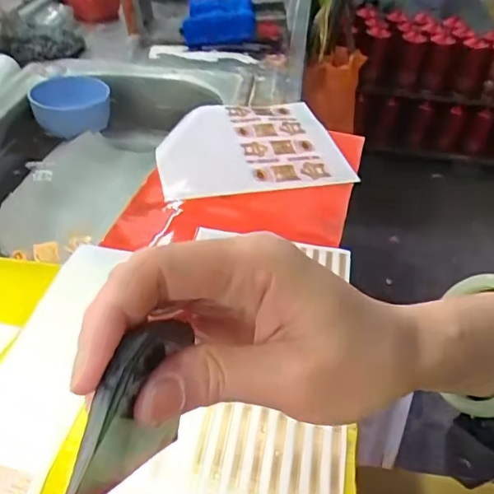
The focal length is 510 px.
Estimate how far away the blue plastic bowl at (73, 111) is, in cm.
76.8
